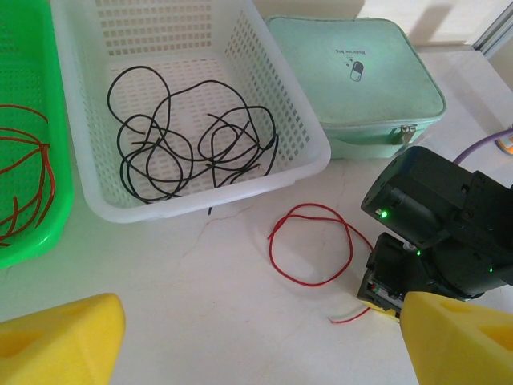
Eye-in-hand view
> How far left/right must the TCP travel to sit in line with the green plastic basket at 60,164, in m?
Left: 0.192 m
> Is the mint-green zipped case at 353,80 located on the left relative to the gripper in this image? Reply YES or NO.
NO
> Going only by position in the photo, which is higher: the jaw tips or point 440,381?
The jaw tips
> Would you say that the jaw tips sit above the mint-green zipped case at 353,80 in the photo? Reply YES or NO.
NO
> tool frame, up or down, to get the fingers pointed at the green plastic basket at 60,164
Down
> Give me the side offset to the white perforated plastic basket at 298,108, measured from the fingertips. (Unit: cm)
Right: 4.8 cm
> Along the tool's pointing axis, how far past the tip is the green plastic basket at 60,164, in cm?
21.2 cm
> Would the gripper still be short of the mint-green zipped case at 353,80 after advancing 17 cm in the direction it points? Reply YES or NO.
YES
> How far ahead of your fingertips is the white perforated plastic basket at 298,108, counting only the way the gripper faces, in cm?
32.9 cm
